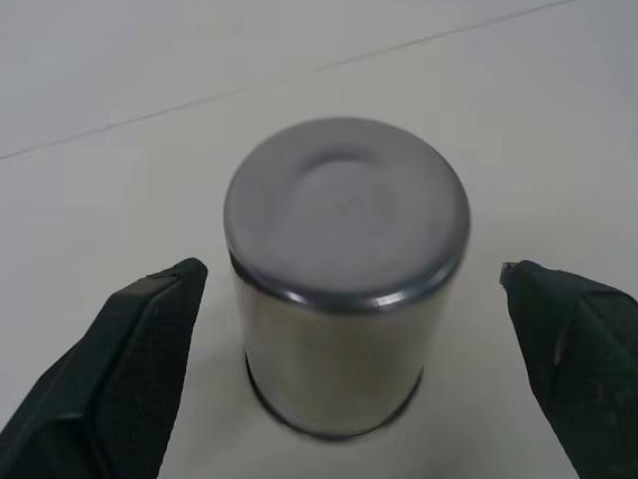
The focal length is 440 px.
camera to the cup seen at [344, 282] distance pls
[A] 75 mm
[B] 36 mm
[A]
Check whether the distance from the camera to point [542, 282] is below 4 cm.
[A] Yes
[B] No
[B]
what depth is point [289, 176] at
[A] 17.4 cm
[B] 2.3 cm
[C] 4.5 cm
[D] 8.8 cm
[D]
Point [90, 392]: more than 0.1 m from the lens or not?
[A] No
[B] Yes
[A]
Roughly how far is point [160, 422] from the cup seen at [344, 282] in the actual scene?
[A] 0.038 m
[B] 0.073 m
[A]
